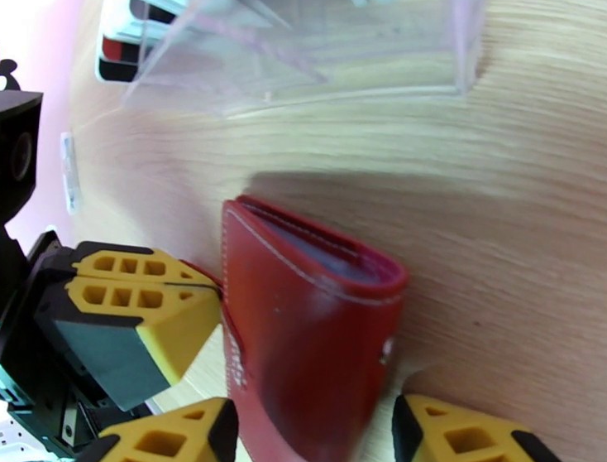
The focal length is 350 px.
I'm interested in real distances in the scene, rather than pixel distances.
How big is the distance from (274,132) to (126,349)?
0.093 m

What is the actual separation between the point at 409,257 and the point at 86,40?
0.467m

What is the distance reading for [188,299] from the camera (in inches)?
5.01

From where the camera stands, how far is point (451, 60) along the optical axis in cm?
6.4

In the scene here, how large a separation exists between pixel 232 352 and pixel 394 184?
3.11 inches

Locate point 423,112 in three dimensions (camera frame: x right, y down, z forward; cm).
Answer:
(2.7, -2.7, 7.2)

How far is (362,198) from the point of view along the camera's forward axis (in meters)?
0.089

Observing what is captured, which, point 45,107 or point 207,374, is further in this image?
point 45,107

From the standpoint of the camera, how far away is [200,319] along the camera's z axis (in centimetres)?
13.1

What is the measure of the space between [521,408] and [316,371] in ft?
0.176

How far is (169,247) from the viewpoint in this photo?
181mm

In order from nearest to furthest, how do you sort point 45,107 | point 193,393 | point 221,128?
1. point 221,128
2. point 193,393
3. point 45,107

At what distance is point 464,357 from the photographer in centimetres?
7.4

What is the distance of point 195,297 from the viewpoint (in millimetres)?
130

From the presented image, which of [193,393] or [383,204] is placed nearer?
[383,204]

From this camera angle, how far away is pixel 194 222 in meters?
0.154

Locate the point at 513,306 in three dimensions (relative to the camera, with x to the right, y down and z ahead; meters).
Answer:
(0.046, 0.016, 0.064)

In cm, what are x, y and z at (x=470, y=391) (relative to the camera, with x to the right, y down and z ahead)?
(4.2, 4.1, 7.4)

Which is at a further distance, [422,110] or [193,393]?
[193,393]

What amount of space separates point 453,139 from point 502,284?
3.3 centimetres

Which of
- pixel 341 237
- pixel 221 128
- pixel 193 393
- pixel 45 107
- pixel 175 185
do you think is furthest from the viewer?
pixel 45 107

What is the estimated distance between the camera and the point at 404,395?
0.274ft

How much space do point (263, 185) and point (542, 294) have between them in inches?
3.52
